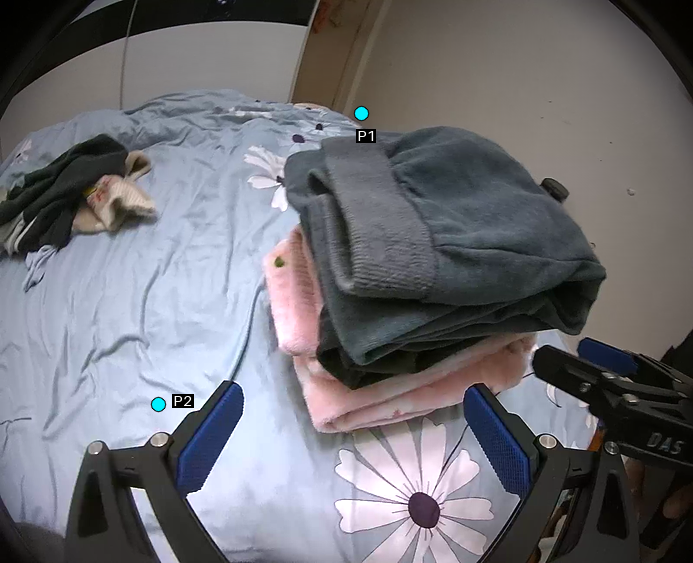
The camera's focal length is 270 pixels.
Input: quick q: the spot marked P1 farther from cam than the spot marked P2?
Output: Yes
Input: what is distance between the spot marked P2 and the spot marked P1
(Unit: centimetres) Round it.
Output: 303 centimeters
